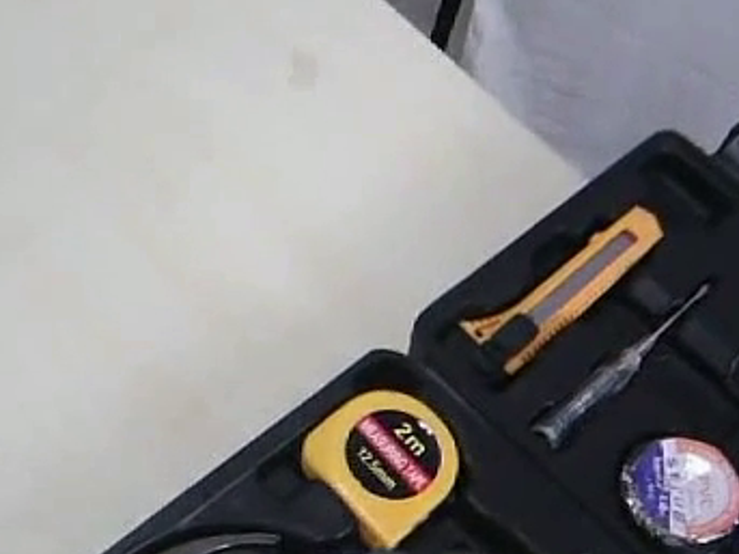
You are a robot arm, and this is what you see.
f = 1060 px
The breadth of the yellow tape measure located at (380, 451) is about 5.5 cm.
The depth at the yellow tape measure located at (380, 451) is 44.1 cm.
